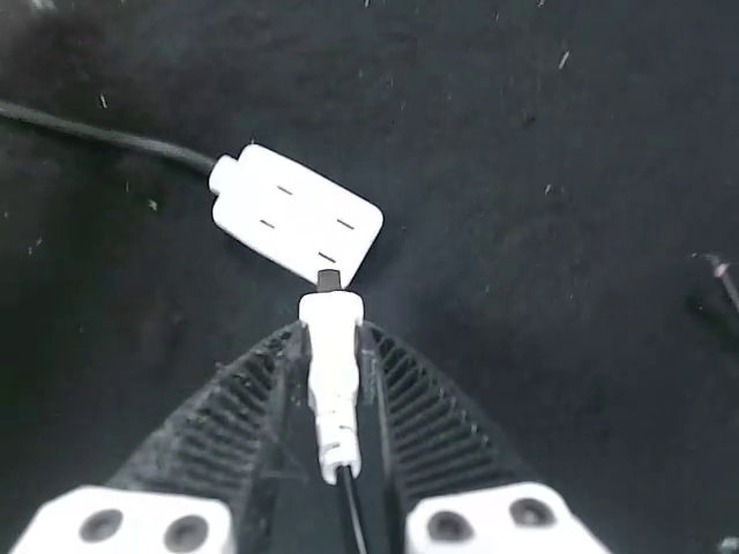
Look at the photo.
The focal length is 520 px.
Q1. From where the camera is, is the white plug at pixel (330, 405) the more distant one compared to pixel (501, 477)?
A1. Yes.

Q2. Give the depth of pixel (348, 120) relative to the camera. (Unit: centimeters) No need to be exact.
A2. 18 cm.

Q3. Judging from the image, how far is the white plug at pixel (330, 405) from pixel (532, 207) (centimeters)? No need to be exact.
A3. 11 cm.

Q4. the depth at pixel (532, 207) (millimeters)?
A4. 186 mm.

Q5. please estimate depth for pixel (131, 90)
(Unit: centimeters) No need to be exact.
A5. 18 cm.

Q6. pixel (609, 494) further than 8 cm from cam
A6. Yes.

